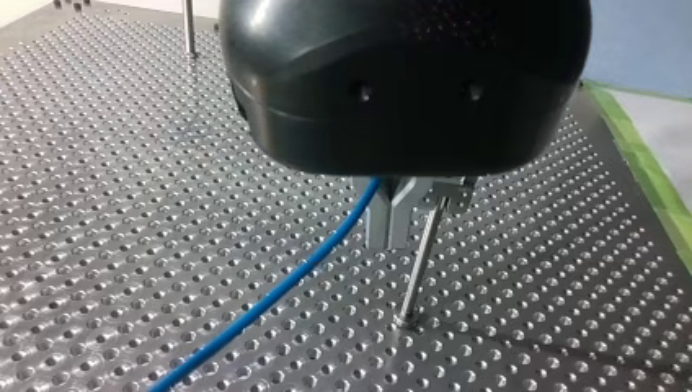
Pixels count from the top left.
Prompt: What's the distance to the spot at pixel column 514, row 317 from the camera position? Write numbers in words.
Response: thirty-six centimetres

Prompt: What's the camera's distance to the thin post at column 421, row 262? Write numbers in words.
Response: thirty-one centimetres

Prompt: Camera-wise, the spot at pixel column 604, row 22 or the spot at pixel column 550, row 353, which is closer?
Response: the spot at pixel column 550, row 353

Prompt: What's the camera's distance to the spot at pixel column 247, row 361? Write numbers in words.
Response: thirty-one centimetres

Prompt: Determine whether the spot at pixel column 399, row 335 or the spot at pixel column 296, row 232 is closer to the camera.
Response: the spot at pixel column 399, row 335

